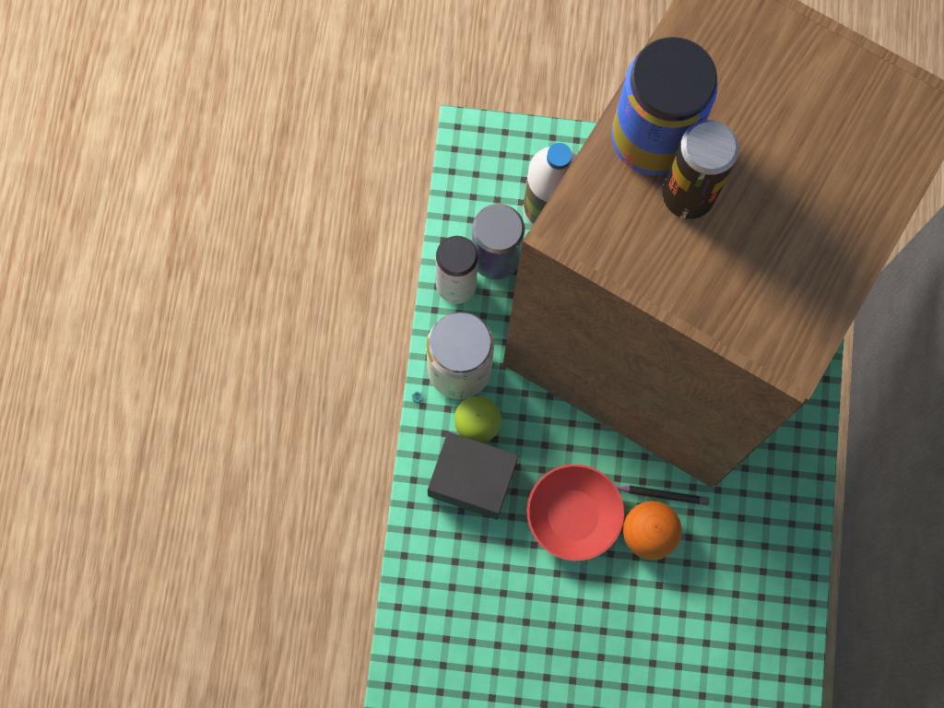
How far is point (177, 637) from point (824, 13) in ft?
5.367

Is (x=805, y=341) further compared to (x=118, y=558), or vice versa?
(x=118, y=558)

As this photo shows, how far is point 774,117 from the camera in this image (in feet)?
5.137

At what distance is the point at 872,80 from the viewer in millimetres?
1577

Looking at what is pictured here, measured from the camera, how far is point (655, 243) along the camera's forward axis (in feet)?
5.025

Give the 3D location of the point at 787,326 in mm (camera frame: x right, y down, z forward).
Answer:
(306, -26, 1514)

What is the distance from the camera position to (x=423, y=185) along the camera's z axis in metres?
2.831

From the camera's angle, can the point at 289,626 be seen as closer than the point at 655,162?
No

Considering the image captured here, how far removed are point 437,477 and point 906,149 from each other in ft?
2.325

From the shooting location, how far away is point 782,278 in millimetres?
1525

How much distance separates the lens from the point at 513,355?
1.961 m

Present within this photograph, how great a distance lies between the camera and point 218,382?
273.7cm

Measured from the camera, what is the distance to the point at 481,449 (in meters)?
1.952

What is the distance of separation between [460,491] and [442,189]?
16.63 inches

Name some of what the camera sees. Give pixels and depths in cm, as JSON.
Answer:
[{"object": "jar", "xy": [459, 355], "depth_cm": 189.1}]

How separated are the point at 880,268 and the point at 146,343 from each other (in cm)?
156.5

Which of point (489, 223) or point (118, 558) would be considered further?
point (118, 558)

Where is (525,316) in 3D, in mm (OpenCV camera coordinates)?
(60, -42, 1769)
